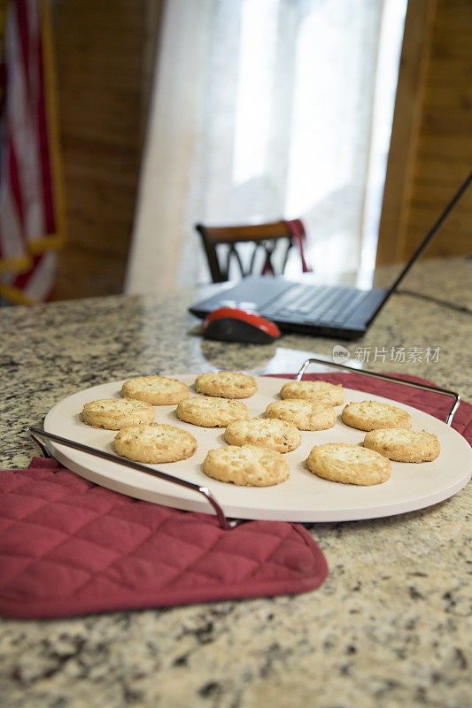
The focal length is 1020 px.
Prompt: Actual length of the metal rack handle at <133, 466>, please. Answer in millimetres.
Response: 195 mm.

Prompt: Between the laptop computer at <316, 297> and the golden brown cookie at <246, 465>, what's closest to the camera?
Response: The golden brown cookie.

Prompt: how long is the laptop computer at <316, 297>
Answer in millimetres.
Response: 426 mm.

